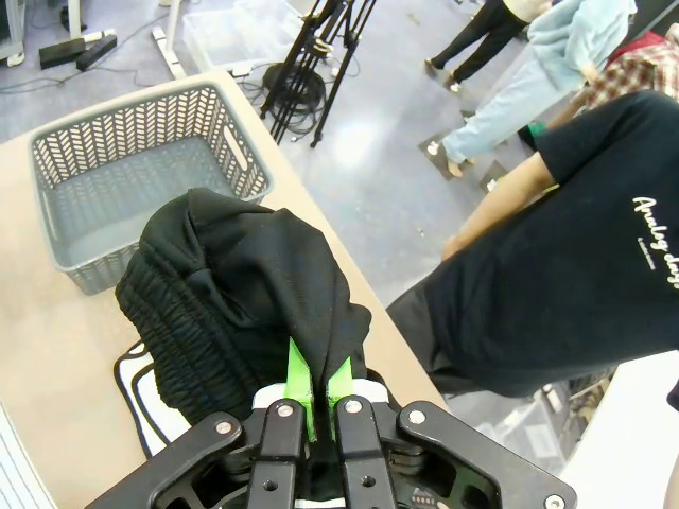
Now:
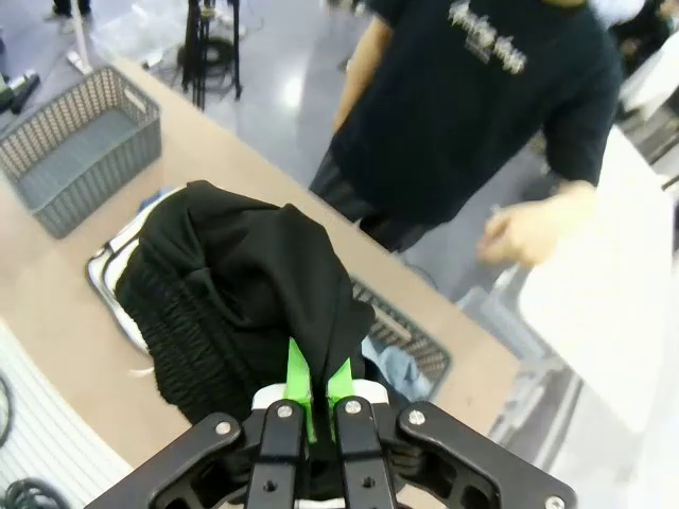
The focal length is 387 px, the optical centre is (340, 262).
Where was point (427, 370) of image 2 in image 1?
out of view
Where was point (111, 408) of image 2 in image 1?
out of view
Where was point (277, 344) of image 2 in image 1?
moved
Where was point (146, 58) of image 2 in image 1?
[233, 66]
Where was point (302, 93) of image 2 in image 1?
[378, 163]
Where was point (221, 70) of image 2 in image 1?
[305, 108]
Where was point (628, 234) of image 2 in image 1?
[659, 419]
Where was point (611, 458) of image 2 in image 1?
out of view
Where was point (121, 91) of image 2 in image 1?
[219, 125]
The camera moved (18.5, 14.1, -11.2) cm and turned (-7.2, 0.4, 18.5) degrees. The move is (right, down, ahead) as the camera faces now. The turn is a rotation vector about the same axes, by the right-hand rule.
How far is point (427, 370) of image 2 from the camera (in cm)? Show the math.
Match in image 1: out of view, so can't triangulate
Depth by eye: about 60.7 cm
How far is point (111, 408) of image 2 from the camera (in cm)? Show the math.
Match in image 1: out of view, so can't triangulate
Depth by eye: about 51.3 cm
